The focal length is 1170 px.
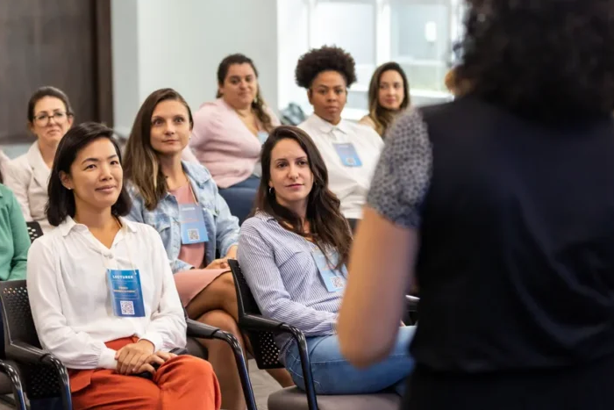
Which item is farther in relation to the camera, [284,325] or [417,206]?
[284,325]

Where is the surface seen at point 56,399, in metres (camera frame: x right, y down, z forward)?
(-0.72, 0.56, 3.41)

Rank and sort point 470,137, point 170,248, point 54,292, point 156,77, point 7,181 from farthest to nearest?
point 156,77 → point 7,181 → point 170,248 → point 54,292 → point 470,137

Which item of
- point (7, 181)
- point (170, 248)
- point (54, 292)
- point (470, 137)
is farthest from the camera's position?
point (7, 181)

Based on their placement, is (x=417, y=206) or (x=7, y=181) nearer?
(x=417, y=206)

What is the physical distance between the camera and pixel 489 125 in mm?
1326

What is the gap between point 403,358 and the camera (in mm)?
3348

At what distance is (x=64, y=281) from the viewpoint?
335cm

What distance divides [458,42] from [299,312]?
2.19 m

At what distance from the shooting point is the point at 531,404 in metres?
1.36

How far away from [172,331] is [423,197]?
7.17 ft

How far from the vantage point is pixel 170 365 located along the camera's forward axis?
3255 mm

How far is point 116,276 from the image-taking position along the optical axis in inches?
133

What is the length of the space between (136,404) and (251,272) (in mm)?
621

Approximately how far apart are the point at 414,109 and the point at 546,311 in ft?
0.92

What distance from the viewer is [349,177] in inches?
225

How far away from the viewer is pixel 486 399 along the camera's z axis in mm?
1357

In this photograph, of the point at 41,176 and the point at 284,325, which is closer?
the point at 284,325

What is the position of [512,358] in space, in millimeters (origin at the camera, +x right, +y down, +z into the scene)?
(236, 176, 1341)

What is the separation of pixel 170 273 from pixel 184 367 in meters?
0.41

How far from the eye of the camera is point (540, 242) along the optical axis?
132 centimetres

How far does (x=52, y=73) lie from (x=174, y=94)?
212 inches

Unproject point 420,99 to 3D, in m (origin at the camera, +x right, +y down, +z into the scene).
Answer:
(0.87, -0.80, 8.92)
